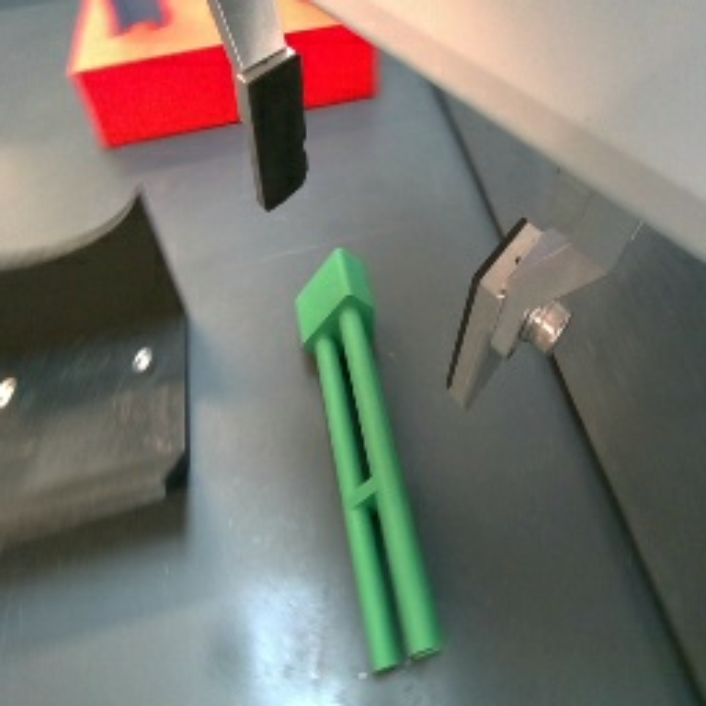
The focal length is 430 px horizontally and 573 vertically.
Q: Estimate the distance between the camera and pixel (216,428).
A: 236mm
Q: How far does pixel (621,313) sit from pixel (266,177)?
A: 186mm
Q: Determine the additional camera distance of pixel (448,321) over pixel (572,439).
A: 36mm
